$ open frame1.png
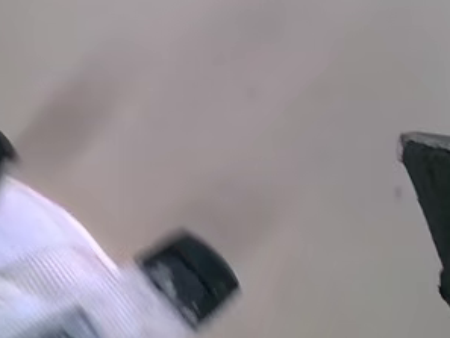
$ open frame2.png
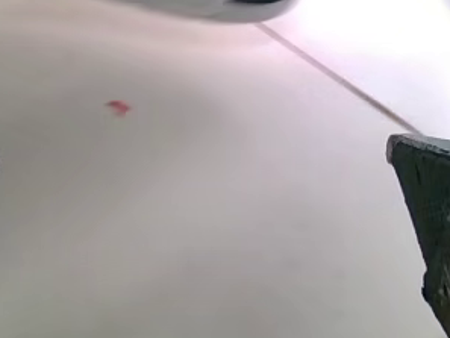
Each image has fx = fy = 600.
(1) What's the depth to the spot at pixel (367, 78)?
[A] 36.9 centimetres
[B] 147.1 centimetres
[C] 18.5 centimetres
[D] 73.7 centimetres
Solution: A
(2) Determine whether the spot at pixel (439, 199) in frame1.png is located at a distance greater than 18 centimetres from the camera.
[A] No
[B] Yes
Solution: A
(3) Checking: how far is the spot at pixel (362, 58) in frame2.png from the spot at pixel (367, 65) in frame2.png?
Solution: 0.7 centimetres
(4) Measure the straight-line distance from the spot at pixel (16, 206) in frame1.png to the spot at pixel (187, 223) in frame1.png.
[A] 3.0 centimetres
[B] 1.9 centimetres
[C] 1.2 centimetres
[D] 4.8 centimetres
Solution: D
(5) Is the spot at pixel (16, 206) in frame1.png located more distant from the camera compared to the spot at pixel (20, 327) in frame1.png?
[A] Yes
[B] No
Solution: A
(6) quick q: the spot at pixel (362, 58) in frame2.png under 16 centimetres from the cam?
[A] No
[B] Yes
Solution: A
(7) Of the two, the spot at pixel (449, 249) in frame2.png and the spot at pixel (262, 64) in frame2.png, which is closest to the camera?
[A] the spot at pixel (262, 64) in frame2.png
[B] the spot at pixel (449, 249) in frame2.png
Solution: B
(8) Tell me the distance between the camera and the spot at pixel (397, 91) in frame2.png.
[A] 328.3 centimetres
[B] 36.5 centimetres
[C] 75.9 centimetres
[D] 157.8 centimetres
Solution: B
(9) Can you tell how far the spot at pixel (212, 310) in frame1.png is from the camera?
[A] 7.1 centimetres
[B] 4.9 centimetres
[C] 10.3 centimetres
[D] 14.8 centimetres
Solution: D
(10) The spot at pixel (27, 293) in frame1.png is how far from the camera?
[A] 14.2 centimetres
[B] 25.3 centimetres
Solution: A
